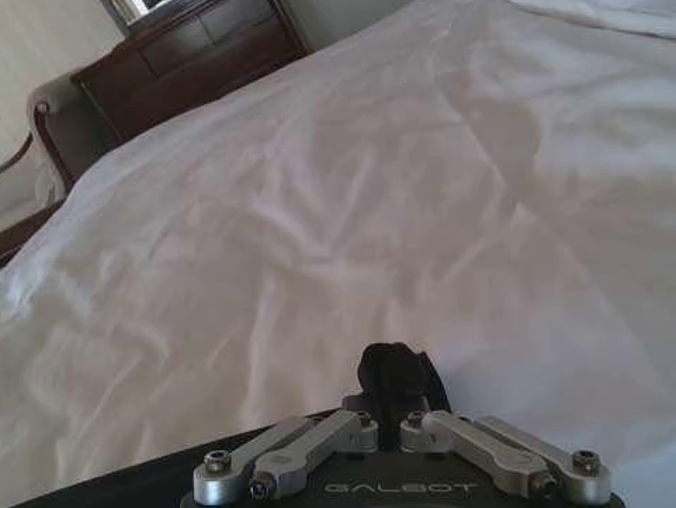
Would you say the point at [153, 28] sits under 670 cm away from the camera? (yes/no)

yes

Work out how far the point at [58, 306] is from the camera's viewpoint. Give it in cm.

71.1

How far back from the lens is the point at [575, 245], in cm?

33.2

